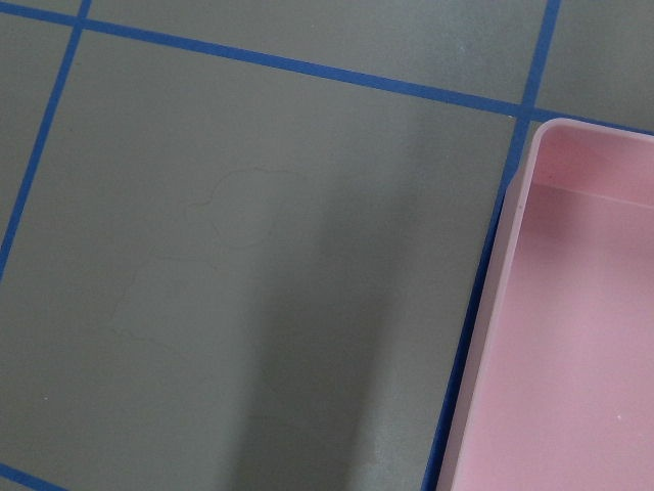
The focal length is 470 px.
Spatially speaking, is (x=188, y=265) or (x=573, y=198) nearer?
(x=573, y=198)

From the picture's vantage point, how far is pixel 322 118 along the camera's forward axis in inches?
15.44

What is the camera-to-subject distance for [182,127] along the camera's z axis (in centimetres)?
41.0

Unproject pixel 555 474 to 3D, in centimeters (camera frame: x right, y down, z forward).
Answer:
(16.3, 16.5, 33.8)

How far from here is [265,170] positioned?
0.395 meters

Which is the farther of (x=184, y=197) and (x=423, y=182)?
(x=184, y=197)

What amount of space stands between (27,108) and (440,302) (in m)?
0.410

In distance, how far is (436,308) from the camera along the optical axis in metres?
0.364

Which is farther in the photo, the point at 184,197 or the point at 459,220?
the point at 184,197

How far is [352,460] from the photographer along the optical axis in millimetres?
363

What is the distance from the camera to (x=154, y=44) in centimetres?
42.2

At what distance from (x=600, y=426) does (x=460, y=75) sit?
0.928 ft

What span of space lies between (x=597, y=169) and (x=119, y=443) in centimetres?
41.9

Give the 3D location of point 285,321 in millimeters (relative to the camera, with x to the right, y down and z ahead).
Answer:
(-34, 63, 381)

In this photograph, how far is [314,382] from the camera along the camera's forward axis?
373 millimetres

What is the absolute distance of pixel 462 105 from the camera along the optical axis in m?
0.376

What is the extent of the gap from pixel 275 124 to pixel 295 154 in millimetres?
32

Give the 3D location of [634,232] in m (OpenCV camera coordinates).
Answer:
(0.224, -0.008, 0.345)

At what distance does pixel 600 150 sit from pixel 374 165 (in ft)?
0.528

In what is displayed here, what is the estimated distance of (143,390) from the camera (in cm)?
39.4

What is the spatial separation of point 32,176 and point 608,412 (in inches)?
20.16
